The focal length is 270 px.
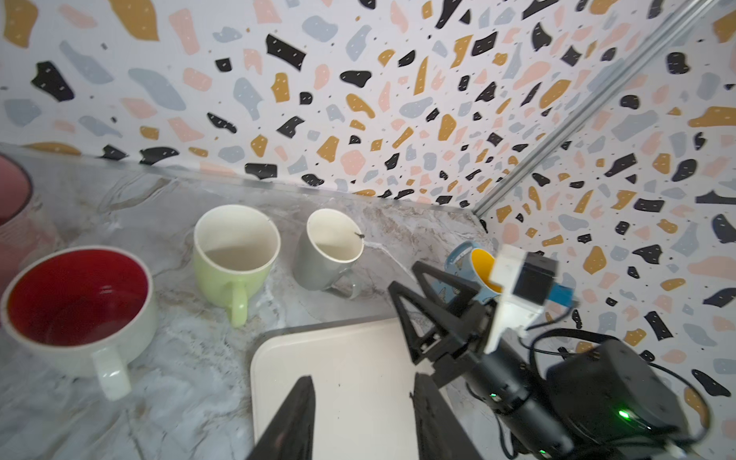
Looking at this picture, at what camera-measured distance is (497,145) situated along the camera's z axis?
0.67m

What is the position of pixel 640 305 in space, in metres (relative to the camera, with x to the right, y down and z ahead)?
(0.593, 0.153, 0.576)

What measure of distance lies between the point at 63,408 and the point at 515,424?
396 millimetres

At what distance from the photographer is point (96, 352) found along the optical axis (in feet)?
0.64

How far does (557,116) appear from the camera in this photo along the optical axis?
66.1 cm

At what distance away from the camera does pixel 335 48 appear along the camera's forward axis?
1.247 ft

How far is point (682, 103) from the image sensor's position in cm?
55.3

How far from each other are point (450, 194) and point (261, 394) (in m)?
0.65

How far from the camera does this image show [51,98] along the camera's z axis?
1.024ft

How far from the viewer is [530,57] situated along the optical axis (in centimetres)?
50.4

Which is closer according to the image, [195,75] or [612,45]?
[195,75]

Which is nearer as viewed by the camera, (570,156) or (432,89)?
(432,89)

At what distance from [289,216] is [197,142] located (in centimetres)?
17.0

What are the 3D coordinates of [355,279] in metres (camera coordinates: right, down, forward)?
(-0.021, 0.077, 0.441)

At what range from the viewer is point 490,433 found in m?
0.41

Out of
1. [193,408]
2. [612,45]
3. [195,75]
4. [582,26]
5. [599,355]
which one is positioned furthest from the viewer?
[612,45]

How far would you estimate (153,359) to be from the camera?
0.27m

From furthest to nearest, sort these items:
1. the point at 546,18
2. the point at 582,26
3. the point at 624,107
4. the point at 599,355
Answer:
the point at 624,107, the point at 582,26, the point at 546,18, the point at 599,355

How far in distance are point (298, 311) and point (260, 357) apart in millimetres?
75

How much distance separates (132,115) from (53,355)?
29.4cm

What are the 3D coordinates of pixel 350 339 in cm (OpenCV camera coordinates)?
(-2.6, 14.8, 37.9)

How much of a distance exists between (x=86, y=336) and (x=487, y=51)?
64.1 centimetres

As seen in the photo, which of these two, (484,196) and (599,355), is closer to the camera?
(599,355)
